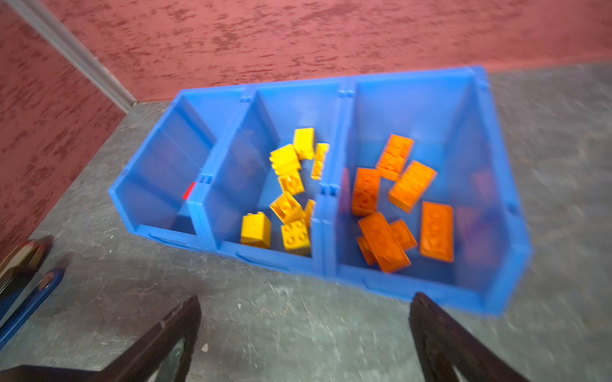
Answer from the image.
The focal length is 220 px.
To make the orange brick at <436, 226> bump the yellow brick at <256, 223> by a sideways shove, should the shove go leftward or rightward, as the camera sees it?
leftward
A speaker who always confuses left and right asks for 'the left one' of the yellow brick at <256, 223> and the orange brick at <436, 226> in this picture. Which do they actually want, the orange brick at <436, 226> or the yellow brick at <256, 223>?
the orange brick
